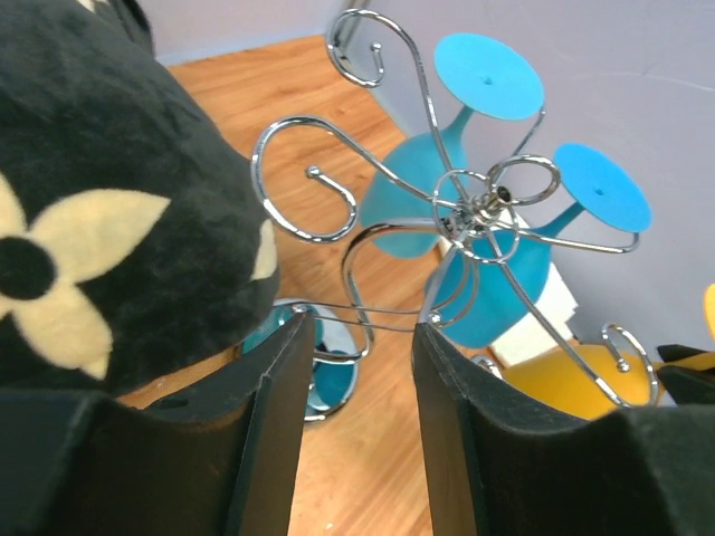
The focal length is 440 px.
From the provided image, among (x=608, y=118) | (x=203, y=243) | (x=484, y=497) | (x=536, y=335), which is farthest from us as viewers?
(x=536, y=335)

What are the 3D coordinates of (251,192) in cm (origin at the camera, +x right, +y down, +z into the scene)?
(-9.0, -6.4, 35.0)

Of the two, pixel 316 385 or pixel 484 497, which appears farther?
pixel 316 385

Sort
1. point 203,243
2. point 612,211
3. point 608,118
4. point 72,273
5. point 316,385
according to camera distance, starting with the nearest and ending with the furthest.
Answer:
point 72,273 → point 612,211 → point 203,243 → point 316,385 → point 608,118

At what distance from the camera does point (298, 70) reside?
2.282 ft

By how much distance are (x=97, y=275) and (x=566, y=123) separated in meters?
0.62

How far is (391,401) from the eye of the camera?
522mm

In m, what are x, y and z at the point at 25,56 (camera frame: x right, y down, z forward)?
(-0.188, -0.119, 0.239)

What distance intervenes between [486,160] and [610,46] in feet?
0.78

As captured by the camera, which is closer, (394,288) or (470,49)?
(470,49)

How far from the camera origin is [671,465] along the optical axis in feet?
0.10

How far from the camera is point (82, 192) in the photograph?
246 millimetres

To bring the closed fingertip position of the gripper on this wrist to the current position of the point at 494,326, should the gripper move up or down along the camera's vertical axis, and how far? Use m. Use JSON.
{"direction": "down", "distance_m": 0.026}

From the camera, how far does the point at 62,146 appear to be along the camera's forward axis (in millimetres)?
241

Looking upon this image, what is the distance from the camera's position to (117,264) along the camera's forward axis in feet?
0.87

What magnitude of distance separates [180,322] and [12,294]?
104 mm

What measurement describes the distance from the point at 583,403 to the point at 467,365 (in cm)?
24.8

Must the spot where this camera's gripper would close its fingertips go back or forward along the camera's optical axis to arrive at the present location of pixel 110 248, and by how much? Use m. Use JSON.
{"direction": "forward", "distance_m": 0.111}

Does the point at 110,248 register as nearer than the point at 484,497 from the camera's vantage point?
No

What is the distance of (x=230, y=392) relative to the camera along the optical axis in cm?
8.1

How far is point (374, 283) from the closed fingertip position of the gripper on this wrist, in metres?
0.44

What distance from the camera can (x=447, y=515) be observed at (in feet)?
0.27

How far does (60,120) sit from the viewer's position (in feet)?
0.79

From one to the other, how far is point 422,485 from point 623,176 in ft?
1.26

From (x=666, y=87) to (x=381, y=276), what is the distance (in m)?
0.42

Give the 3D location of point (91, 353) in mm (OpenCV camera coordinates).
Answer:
(-176, 52, 278)

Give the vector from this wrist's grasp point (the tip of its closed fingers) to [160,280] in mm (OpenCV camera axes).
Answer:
(-135, -12, 140)
